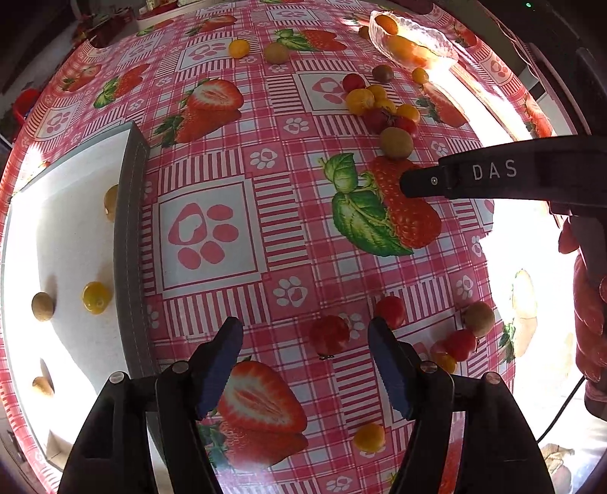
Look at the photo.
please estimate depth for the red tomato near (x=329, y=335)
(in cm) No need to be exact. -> 12 cm
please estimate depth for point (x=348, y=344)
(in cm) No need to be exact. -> 13 cm
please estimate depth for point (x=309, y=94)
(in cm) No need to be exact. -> 17 cm
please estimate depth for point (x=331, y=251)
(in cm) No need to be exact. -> 14 cm
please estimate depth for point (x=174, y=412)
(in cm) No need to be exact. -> 5 cm
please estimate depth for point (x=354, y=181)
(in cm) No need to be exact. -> 15 cm
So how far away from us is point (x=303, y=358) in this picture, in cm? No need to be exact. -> 13 cm
